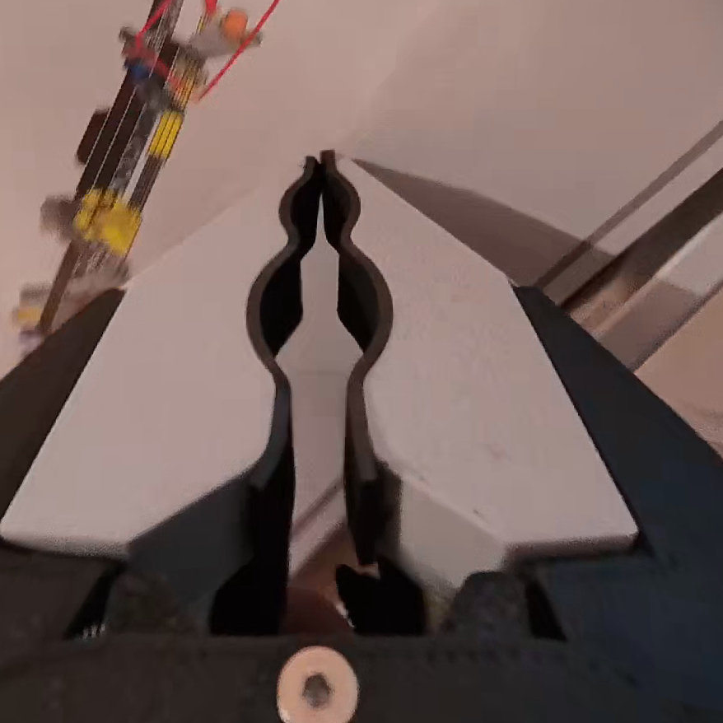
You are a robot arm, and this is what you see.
Input: What is the depth value of the point at (238, 543)? Tell me briefly.
Output: Estimated at 3.0 in.
Input: How far away does the point at (241, 552) sit from the point where this was shot? Tell me briefly.
Output: Somewhere near 3.0 in.
Input: How far do you reckon the point at (394, 177) is from the point at (254, 509)? Tell me briefly.
Output: I'd say 3.3 in.
Input: Is the point at (454, 190) nearer the camera than the point at (254, 509) is?
Output: No.
